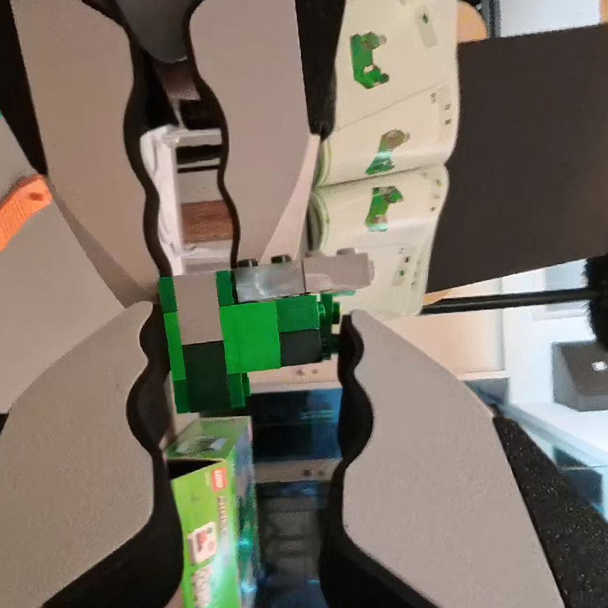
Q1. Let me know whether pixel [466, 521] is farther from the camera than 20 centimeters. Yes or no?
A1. No

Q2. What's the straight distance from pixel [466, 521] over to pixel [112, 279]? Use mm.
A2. Estimated: 108 millimeters.

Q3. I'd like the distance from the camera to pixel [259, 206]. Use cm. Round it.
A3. Somewhere near 14 centimeters.

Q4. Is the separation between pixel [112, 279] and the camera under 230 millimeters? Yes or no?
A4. Yes

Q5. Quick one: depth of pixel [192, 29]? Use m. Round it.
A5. 0.14 meters.

